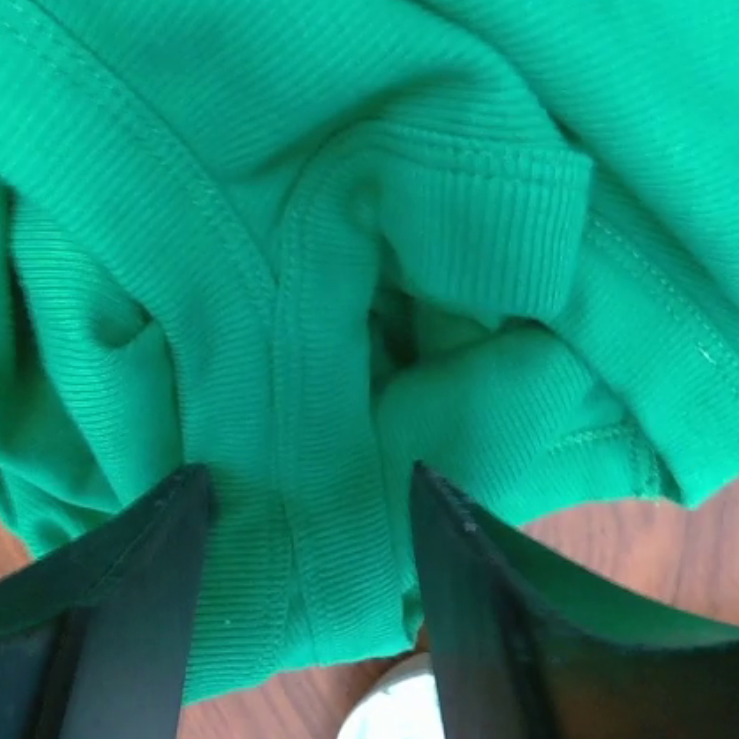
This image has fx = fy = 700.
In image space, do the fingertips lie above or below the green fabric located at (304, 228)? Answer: In the camera image, the fingertips are below the green fabric located at (304, 228).
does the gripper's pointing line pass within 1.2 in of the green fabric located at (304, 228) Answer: no
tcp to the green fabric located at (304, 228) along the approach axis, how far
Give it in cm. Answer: About 1.9 cm along the axis.
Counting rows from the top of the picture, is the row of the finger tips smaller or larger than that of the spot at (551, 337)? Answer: The row number is larger for the finger tips.
